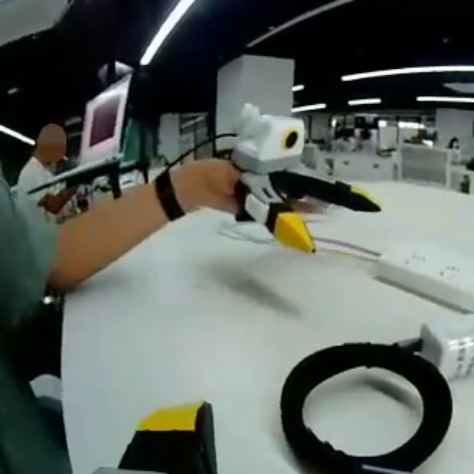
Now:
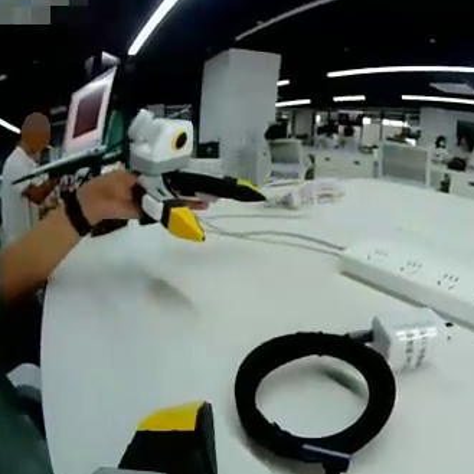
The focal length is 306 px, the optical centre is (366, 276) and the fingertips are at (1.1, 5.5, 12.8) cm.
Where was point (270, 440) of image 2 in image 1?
[322, 460]
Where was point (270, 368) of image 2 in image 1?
[316, 381]
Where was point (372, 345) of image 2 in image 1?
[422, 353]
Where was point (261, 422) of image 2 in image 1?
[312, 441]
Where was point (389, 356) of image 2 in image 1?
[441, 365]
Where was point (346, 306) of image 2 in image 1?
[384, 313]
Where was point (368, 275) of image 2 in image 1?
[405, 281]
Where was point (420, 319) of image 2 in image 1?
[469, 326]
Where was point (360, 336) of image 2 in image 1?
[409, 345]
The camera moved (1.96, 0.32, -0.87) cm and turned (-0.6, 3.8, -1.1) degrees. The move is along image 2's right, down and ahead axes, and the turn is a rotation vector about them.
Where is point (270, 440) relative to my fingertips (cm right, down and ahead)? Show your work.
Same point in image 1: (322, 460)
Lens distortion: too large to triangulate
Depth by eye ~ 13.7 cm
Right of the camera ~ -5.0 cm
Down from the camera ~ 8.5 cm
From the fingertips = (right, down, depth) - fingertips = (-5.0, 8.5, 13.7) - (1.1, 5.5, 12.8) = (-6.1, 3.0, 0.9) cm
If I closed now, would that point be between the fingertips? no
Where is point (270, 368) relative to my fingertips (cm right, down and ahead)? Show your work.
Same point in image 1: (316, 381)
Lens distortion: too large to triangulate
Depth by eye ~ 19.2 cm
Right of the camera ~ -6.5 cm
Down from the camera ~ 6.2 cm
From the fingertips = (right, down, depth) - fingertips = (-6.5, 6.2, 19.2) - (1.1, 5.5, 12.8) = (-7.6, 0.7, 6.4) cm
If I closed now, would that point be between the fingertips? no
